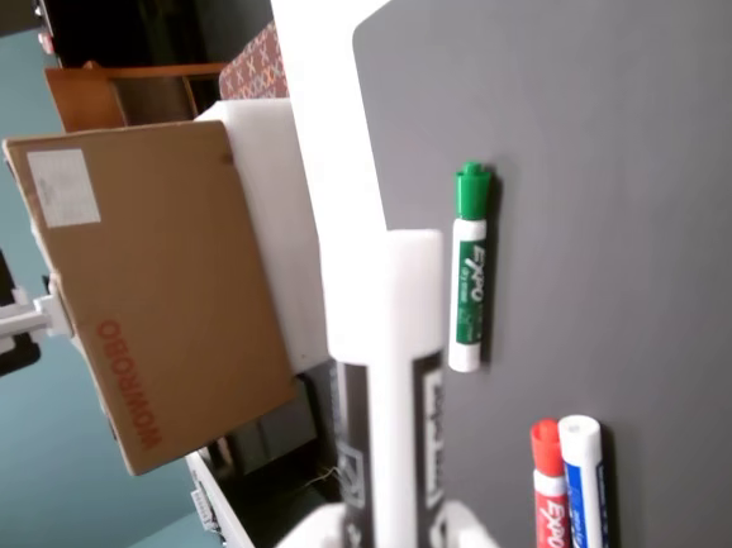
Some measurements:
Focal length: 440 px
Checking: how far is the red marker from my camera right now? Don't use digits.
Answer: two hundred forty-one millimetres
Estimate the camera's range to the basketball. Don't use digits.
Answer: not in frame
Locate a blue marker with one point.
Answer: (585, 509)
